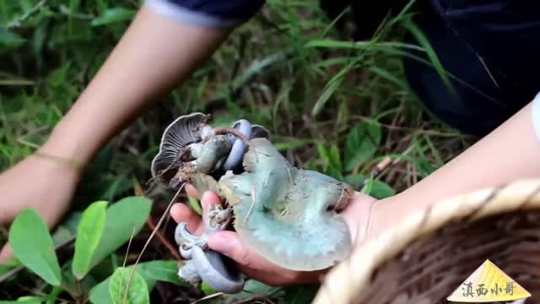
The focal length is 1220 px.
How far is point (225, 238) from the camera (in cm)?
90.2
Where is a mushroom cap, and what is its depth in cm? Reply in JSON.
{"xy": [288, 211], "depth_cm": 91.7}
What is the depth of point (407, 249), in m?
0.86
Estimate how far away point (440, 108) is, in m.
1.17
